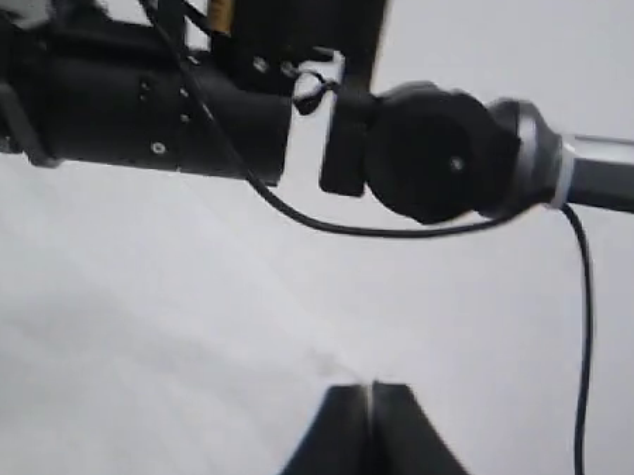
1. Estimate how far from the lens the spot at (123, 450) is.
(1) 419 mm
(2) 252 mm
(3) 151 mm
1
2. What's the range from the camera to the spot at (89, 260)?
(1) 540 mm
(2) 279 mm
1
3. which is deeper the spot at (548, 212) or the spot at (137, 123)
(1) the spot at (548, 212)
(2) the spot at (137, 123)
1
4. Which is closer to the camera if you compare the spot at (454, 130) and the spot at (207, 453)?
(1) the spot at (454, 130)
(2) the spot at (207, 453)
1
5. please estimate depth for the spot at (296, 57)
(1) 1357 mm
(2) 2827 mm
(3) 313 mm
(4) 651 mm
3
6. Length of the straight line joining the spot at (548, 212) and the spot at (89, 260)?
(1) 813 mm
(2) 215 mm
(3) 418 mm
3
